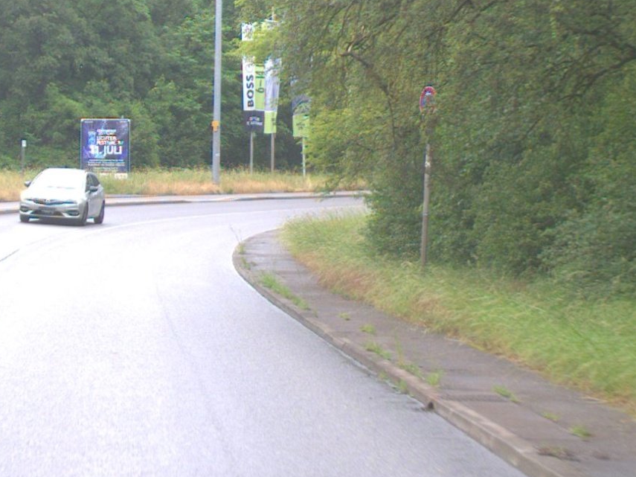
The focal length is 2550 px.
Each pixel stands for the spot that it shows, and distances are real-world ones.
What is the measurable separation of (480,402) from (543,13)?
10585 millimetres

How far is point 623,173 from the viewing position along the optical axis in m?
31.0

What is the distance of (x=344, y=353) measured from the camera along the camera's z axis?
25.4m

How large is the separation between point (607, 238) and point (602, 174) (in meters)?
3.78

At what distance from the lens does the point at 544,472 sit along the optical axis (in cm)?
1433

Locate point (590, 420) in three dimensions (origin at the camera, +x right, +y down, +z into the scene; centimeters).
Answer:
(182, 122, 1722)

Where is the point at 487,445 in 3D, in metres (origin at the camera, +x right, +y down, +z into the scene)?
(1.07, 1.30, 16.23)

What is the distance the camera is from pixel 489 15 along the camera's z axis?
30.4 meters

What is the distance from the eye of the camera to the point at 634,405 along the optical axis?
1877cm

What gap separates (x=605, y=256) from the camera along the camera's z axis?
101 ft

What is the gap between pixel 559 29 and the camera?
2849 centimetres

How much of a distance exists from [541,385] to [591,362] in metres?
0.59

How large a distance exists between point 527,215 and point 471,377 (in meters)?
14.6

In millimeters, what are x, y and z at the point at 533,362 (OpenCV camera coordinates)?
(1977, 1130, 23560)

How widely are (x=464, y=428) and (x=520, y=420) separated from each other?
0.50 m

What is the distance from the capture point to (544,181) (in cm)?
3564

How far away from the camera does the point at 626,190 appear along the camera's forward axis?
1221 inches

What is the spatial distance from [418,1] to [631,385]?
1685 centimetres
